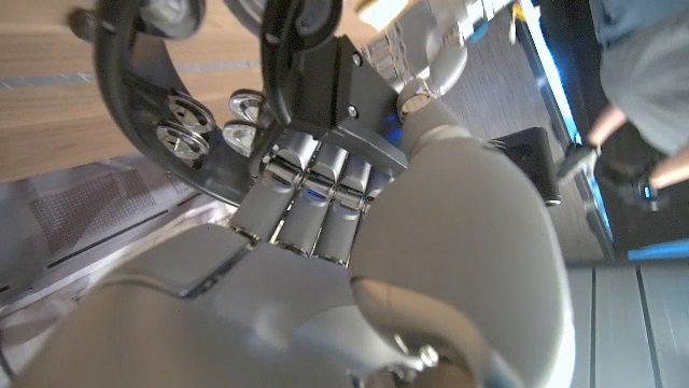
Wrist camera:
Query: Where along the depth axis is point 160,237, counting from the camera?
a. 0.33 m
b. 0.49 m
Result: b
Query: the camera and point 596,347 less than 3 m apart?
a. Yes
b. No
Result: a
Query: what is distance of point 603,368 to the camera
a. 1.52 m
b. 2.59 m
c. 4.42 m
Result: a
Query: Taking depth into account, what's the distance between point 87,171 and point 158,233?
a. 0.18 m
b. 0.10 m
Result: a
